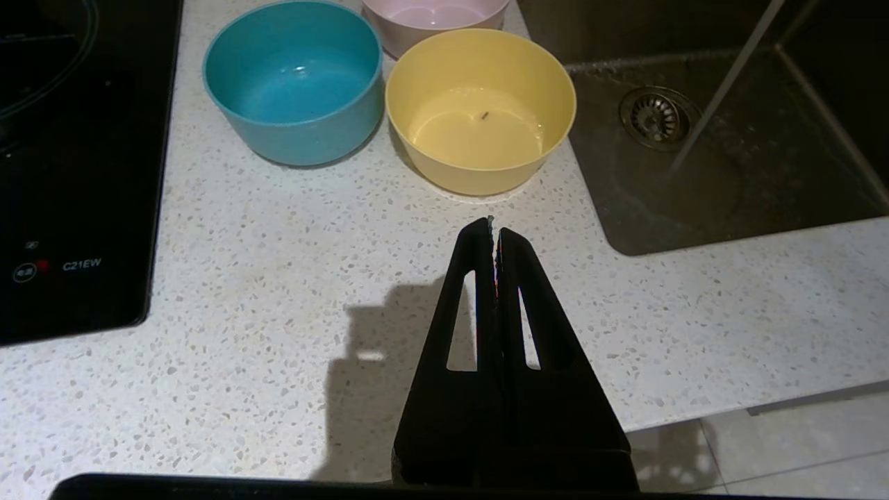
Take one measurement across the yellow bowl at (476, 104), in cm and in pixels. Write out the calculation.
Actual span ≈ 11.9 cm
Opposite edges: (419, 172), (531, 41)
Apparent span = √((531 - 419)² + (172 - 41)²) = 172 px
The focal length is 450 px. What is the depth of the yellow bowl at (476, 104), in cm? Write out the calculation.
Distance = focal length × actual span / apparent span = 450 × 11.9 / 172 = 31.1 cm
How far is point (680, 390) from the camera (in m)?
0.258
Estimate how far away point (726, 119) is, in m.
0.346
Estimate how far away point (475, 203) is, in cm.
31.4
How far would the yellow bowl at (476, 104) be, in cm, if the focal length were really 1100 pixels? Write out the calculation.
Distance = focal length × actual span / apparent span = 1100 × 11.9 / 172 = 76.1 cm
